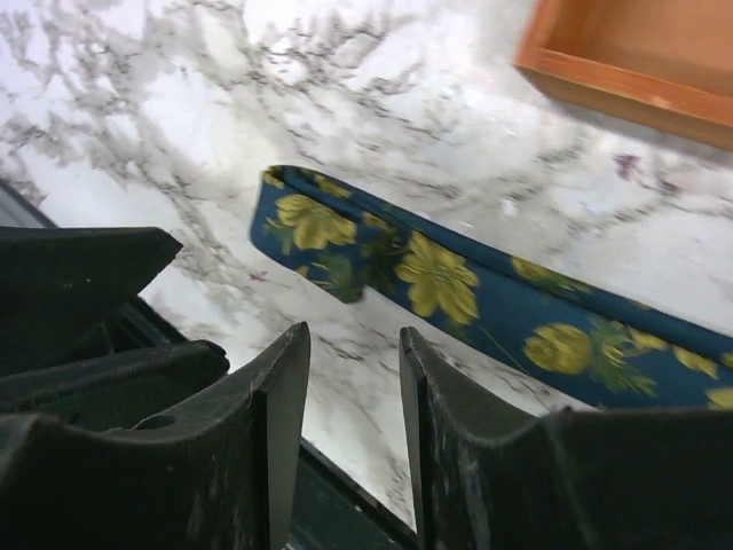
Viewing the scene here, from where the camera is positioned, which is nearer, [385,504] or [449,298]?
[449,298]

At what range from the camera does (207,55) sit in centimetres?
26.6

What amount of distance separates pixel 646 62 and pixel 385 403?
0.616 feet

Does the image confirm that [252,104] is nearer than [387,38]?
No

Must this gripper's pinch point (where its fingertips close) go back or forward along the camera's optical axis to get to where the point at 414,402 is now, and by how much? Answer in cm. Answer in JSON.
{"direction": "back", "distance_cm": 4.8}

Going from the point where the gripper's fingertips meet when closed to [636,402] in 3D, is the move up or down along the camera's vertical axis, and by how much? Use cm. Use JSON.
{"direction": "down", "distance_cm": 2.6}

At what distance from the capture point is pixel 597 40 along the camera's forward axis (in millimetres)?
162

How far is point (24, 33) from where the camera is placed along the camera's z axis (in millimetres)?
366

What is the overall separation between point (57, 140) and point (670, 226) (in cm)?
43.1

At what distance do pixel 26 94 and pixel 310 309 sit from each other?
0.337 m

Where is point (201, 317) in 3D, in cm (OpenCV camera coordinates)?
(-11.6, 2.7, 30.7)

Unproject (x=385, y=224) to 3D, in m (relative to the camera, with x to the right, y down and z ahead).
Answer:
(0.007, -0.024, 0.201)

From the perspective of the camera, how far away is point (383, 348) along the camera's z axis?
9.25 inches

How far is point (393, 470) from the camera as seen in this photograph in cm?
24.4

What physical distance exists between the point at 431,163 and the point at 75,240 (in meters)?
0.144

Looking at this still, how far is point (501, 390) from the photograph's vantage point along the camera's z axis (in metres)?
0.206

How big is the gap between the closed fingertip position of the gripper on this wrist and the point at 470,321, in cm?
6.4

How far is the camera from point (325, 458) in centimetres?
26.9

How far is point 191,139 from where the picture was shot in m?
0.284

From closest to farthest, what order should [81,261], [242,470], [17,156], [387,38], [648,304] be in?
[242,470] → [81,261] → [648,304] → [387,38] → [17,156]

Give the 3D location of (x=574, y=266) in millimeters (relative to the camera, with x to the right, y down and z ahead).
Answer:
(83, -5, 181)

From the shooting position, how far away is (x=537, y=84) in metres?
0.154

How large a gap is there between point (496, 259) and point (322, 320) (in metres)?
0.107

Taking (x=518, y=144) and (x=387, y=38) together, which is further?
(x=387, y=38)

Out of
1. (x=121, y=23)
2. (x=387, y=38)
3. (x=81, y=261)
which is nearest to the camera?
(x=81, y=261)

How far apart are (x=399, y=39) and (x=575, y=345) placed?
0.153 m

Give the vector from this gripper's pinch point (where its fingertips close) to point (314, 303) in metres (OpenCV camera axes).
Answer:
(-0.026, -0.006, 0.104)
